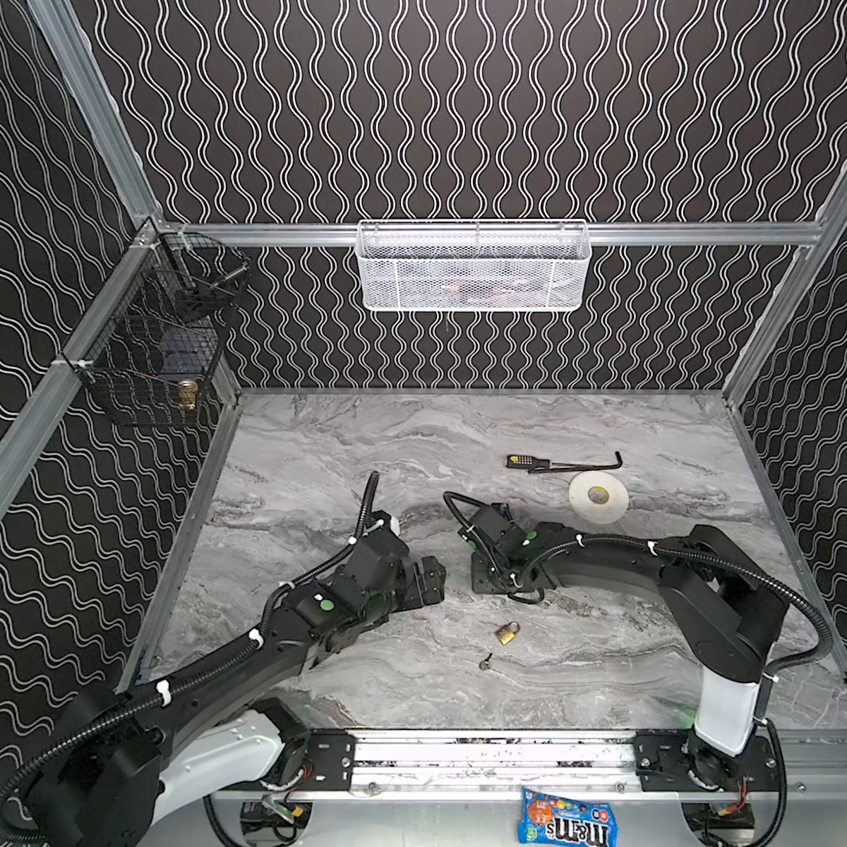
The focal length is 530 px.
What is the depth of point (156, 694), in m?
0.444
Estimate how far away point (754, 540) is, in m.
0.987
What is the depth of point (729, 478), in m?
1.076
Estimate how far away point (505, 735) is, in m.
0.785
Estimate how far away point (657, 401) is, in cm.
120.9
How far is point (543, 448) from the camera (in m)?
1.135
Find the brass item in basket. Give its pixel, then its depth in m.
(188, 388), 0.820 m
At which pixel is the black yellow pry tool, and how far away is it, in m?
(531, 464), 1.069 m
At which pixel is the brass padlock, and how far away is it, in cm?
(506, 634), 86.6 cm
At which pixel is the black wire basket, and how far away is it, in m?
(152, 351), 0.956 m
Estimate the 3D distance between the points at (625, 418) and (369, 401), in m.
0.580
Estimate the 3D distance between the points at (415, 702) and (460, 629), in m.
0.133
